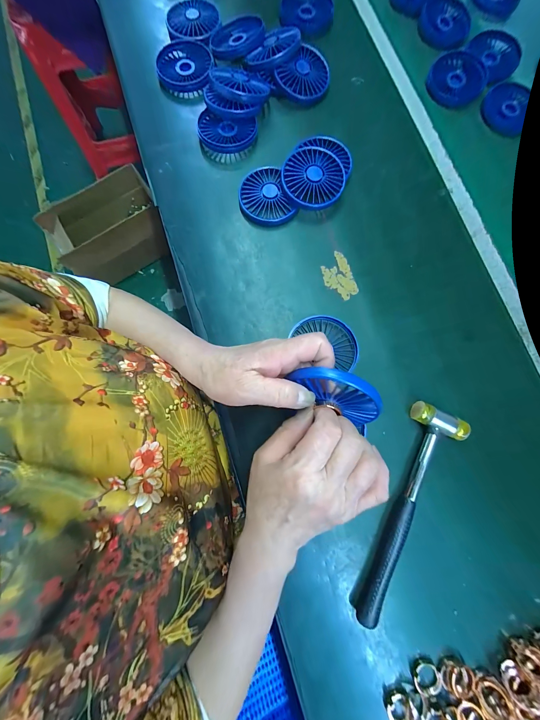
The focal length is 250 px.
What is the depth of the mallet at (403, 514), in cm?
28.0
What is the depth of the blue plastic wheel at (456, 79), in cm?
42.4
